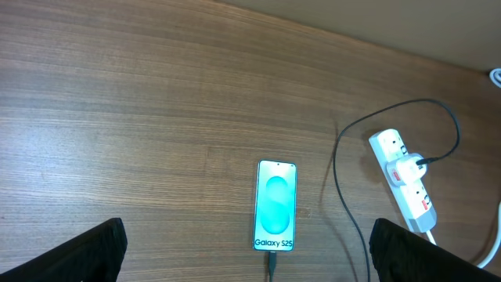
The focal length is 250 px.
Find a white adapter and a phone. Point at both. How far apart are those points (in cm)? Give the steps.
White adapter: pixel (397, 161), depth ≈ 46.3 cm
Phone: pixel (277, 172), depth ≈ 43.6 cm
Gap across the image ≈ 22.4 cm
Depth gap = 46.3 - 43.6 = 2.7 cm
Distance = sqrt(gap across the image^2 + depth gap^2) = sqrt(22.4^2 + 2.7^2) = 22.6 cm
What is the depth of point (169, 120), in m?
0.413
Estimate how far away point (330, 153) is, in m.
0.486
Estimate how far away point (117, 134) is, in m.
0.387
